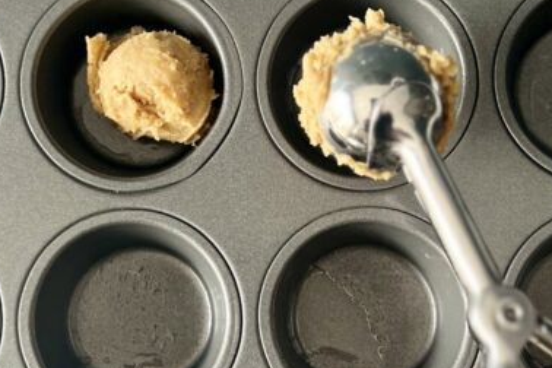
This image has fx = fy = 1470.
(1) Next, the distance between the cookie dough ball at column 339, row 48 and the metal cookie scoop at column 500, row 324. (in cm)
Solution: ~8.5 cm
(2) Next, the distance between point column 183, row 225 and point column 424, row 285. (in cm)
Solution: ~6.1 cm
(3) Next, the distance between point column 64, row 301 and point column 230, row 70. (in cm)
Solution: ~6.9 cm
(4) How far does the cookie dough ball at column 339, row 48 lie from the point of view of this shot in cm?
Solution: ~33.0 cm
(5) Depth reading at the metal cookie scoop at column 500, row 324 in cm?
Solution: ~27.3 cm
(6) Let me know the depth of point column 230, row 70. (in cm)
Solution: ~33.7 cm
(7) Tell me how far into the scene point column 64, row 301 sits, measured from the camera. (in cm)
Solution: ~35.4 cm
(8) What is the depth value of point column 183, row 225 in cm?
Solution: ~33.4 cm
